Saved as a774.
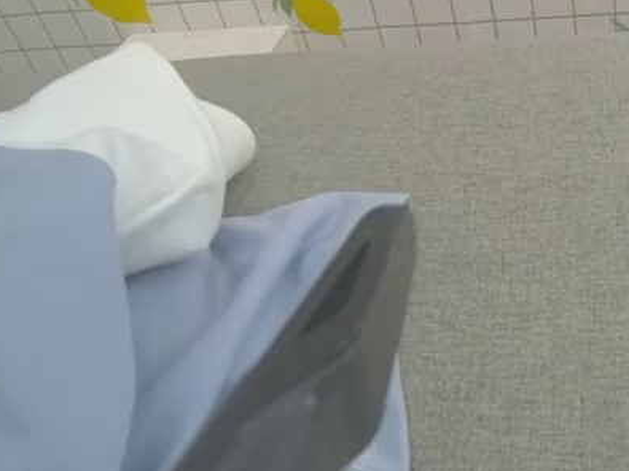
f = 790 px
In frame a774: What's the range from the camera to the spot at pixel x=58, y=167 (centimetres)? 24
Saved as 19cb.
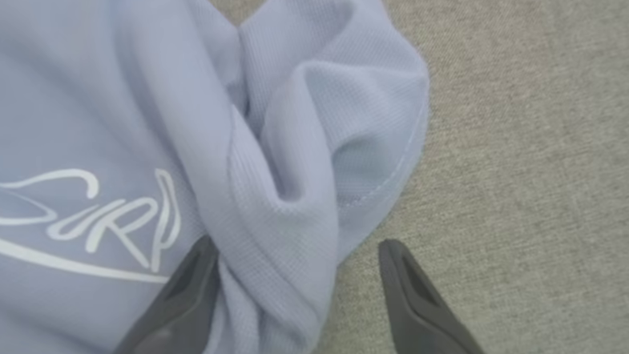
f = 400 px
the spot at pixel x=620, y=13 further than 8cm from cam yes
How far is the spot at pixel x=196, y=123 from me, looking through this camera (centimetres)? 10
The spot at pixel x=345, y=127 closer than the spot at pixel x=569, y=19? yes
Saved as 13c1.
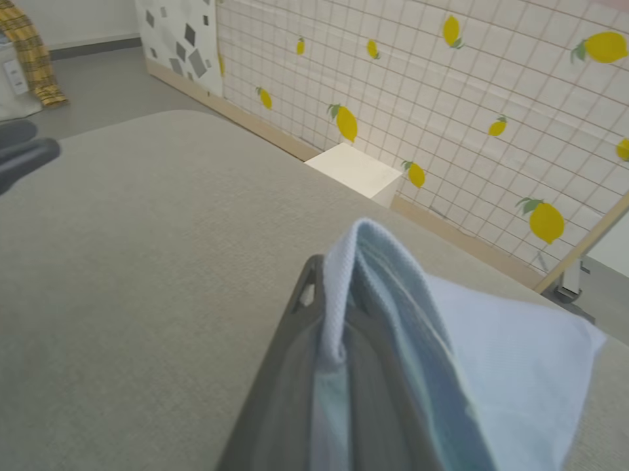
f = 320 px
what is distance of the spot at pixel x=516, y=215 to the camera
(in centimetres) 79
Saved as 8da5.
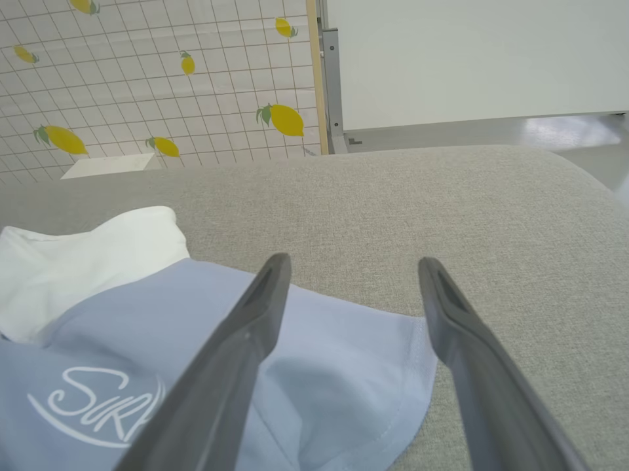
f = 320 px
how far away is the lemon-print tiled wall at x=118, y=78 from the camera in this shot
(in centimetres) 79
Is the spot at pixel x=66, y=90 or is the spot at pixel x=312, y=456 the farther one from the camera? spot at pixel x=66, y=90
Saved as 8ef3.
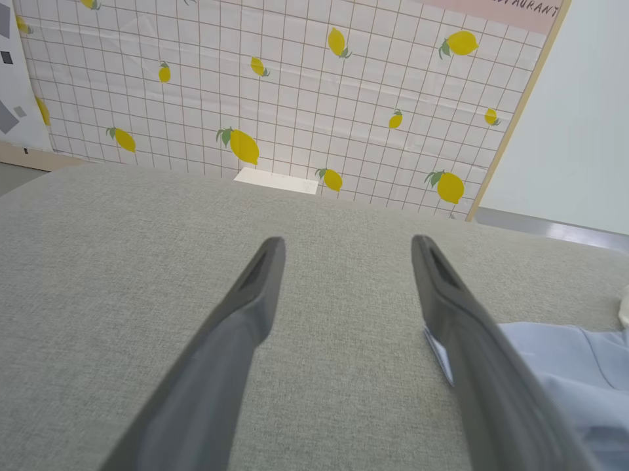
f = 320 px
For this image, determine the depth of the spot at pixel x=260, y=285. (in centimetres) 9
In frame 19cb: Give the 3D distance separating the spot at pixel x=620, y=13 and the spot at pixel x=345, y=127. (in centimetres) 12
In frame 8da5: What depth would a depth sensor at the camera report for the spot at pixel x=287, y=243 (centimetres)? 28
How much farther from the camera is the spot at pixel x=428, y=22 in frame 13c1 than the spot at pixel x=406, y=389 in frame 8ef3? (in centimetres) 50
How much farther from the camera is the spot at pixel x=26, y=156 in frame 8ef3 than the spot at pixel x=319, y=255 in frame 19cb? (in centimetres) 90
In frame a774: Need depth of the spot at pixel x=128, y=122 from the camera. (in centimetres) 28
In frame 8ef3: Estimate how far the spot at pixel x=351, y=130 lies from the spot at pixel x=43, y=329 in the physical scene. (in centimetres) 76
